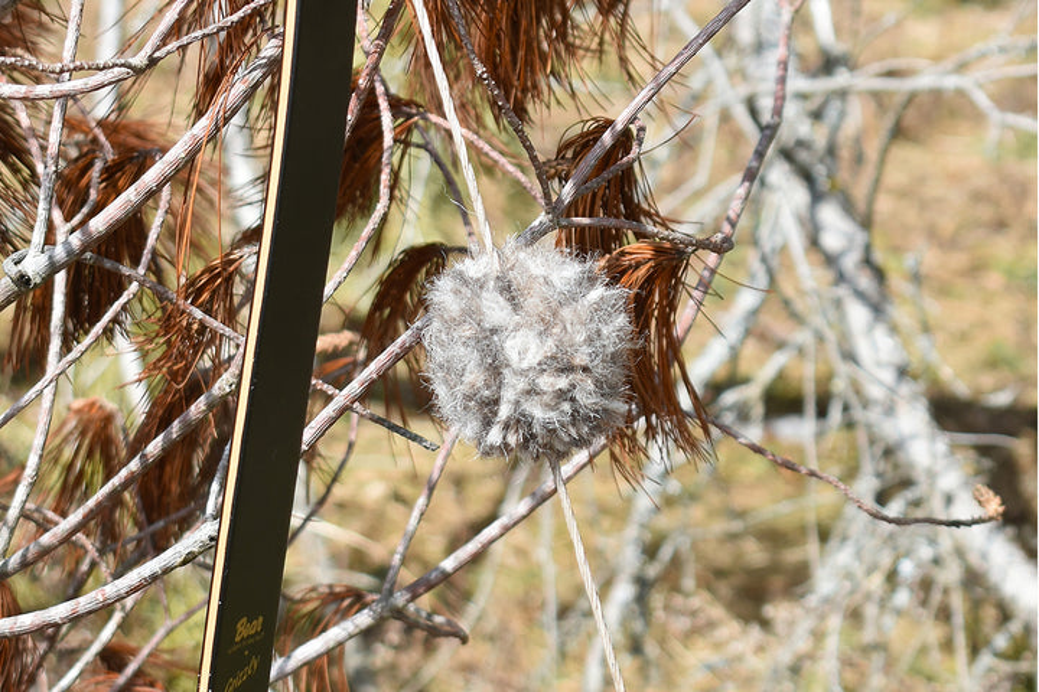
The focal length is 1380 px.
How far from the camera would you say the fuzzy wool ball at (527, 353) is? approx. 32.7 centimetres
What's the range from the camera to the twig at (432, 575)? approx. 42.7 centimetres
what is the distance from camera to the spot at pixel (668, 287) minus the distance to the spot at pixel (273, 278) approx. 7.9 centimetres
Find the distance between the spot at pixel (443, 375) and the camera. approx. 34.0 centimetres
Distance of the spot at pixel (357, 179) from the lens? approx. 44.4 centimetres
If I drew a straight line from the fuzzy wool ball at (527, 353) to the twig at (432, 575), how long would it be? approx. 12.6 centimetres
